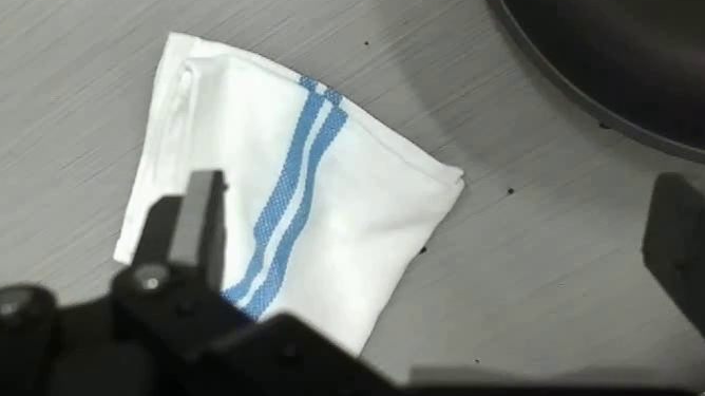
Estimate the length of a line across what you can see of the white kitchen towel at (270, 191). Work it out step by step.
Actual size ≈ 15.3 cm
Edges: (144, 139), (416, 253)
Size in the image = √((416 - 144)² + (253 - 139)²) = 295 px
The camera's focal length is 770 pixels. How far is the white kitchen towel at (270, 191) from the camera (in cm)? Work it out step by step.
Distance from the camera = focal length · actual size / size in the image = 770 · 15.3 / 295 = 39.9 cm
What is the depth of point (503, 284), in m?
0.427
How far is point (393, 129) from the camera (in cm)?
39.8
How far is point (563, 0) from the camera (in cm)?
36.3
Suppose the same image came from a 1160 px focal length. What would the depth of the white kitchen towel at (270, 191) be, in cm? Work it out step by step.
Distance from the camera = focal length · actual size / size in the image = 1160 · 15.3 / 295 = 60.2 cm
